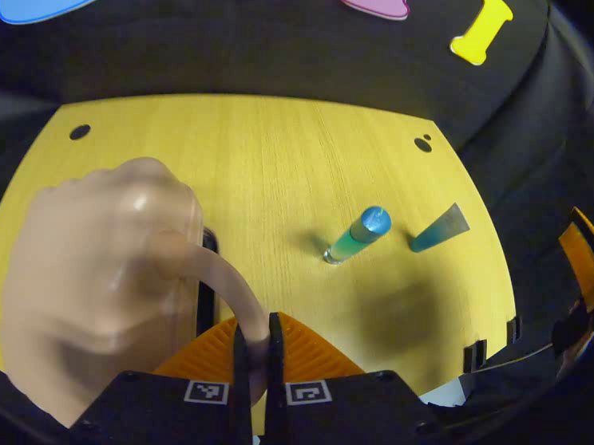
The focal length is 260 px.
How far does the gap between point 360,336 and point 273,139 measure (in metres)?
0.439

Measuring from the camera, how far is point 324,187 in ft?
1.537

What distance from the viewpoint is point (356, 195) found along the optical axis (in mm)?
473

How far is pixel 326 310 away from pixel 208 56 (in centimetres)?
54.1

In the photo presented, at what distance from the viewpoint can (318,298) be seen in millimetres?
367

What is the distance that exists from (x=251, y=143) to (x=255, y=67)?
7.10 inches

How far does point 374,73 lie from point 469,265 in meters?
0.510

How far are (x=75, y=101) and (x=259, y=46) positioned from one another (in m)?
0.472

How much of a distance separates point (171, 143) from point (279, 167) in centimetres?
21.8

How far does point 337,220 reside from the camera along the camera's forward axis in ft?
1.442

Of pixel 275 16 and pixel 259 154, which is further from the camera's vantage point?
pixel 259 154

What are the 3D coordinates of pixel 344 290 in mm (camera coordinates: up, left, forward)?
(-121, -76, 383)

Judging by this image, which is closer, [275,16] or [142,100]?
[275,16]

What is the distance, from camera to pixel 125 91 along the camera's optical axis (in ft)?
1.309

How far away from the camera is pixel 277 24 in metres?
0.314

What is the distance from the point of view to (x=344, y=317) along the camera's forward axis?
1.179 feet

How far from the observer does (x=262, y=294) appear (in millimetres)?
350

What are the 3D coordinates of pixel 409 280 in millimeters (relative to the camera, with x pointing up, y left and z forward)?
(-118, -200, 413)

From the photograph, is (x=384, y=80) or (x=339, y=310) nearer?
(x=339, y=310)

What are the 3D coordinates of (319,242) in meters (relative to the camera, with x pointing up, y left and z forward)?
(-0.038, -0.037, 0.413)

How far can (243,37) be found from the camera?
333 mm
